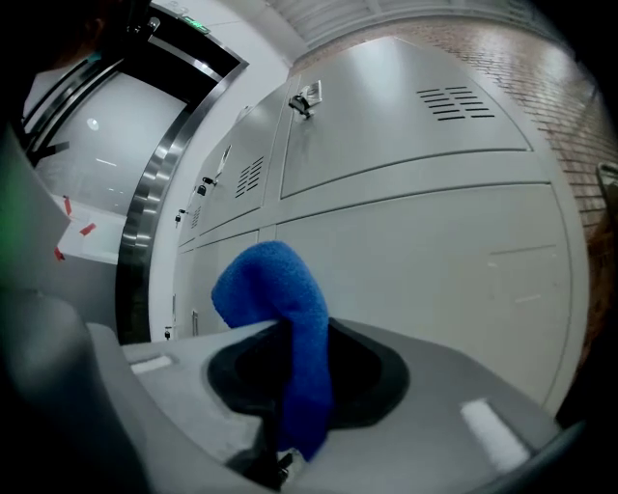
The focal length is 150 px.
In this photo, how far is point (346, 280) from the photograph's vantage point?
107 mm

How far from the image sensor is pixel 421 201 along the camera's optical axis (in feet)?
0.283

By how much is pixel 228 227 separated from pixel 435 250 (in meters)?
0.269

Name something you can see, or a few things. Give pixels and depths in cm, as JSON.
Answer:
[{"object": "pale door", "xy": [424, 260], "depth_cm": 8.0}]

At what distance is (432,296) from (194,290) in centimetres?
41.4

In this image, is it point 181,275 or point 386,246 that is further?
point 181,275

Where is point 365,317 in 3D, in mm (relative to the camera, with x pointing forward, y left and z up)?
(94, -40, -51)

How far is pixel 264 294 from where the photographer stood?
9.9cm

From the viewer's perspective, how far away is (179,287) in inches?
15.56

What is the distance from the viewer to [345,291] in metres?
0.106

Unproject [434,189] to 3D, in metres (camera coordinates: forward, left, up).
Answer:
(0.082, -0.089, 0.041)

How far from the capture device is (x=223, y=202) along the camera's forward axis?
26.9cm

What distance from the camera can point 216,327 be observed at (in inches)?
7.93

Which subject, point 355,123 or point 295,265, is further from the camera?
point 355,123

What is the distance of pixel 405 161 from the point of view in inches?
3.78

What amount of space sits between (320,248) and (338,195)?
0.050m

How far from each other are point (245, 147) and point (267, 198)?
209 mm

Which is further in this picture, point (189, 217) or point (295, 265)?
point (189, 217)
